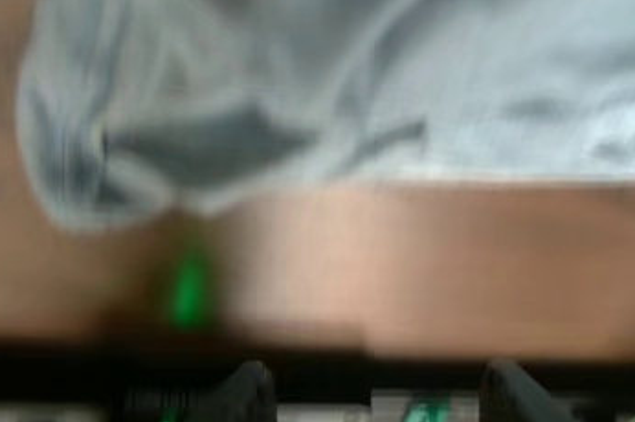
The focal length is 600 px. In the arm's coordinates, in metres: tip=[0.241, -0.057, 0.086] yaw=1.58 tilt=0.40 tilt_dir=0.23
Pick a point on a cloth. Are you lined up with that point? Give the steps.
Cloth: at (404, 15)
Going straight down, the gripper lands at: (344, 27)
Gap right in the image: about 0.017 m
Gap up in the image: about 0.003 m
Image right, in the arm's axes = (cos(yaw), sin(yaw)) = (cos(1.58), sin(1.58)) = (-0.009, 1.000)
Image up, in the arm's axes = (-sin(yaw), cos(yaw)) = (-1.000, -0.009)
Move = gap right * image right + gap up * image up = 0.017 * (-0.009, 1.000) + 0.003 * (-1.000, -0.009) = (-0.003, 0.017) m
New position = tip + move = (0.241, -0.057) + (-0.003, 0.017) = (0.238, -0.040) m
Length of the move = sqrt((-0.003)^2 + 0.017^2) = 0.017 m
Lined up (within 0.02 m)? 0.017 < 0.02, so yes
